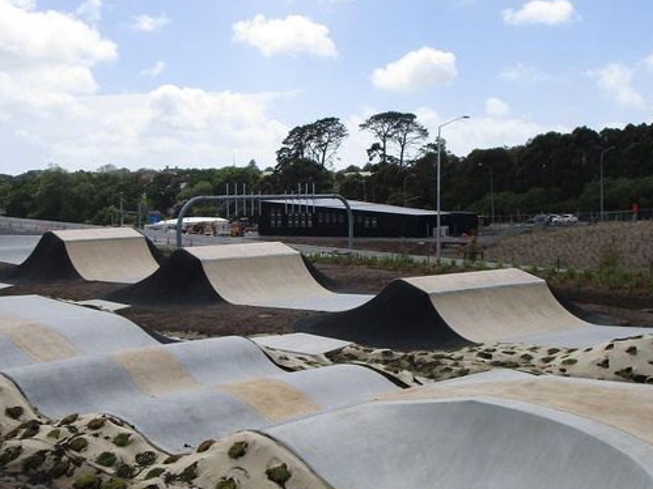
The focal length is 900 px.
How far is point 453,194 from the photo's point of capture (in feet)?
260

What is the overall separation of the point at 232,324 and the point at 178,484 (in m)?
11.7

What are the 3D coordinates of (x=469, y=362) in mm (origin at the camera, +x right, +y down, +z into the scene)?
(2307, 1927, 14782)

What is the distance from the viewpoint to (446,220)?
5625 centimetres

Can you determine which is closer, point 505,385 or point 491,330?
point 505,385

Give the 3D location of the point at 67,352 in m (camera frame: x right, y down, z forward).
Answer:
(-4.24, 1.77, 14.52)

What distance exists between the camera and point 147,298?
77.8 ft

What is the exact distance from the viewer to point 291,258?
2738cm

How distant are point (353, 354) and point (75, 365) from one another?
5.55 meters

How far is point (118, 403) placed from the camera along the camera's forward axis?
36.0ft

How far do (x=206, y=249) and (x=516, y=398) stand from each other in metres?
17.5

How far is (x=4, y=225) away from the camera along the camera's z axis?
2362 inches

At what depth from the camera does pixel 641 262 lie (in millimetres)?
42259

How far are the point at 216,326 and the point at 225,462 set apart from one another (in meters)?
11.8

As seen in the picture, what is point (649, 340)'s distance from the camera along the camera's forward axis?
13.6m

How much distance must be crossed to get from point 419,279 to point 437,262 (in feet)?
44.4

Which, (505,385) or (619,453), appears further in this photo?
(505,385)

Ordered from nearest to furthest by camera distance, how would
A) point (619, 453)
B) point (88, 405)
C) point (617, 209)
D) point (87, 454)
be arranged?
point (619, 453)
point (87, 454)
point (88, 405)
point (617, 209)

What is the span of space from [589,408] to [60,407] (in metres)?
6.08

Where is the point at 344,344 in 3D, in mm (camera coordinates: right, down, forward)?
(336, 1861, 16763)

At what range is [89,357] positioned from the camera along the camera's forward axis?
11.9 m

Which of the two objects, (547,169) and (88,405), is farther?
(547,169)

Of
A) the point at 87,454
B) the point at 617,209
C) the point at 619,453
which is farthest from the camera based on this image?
the point at 617,209
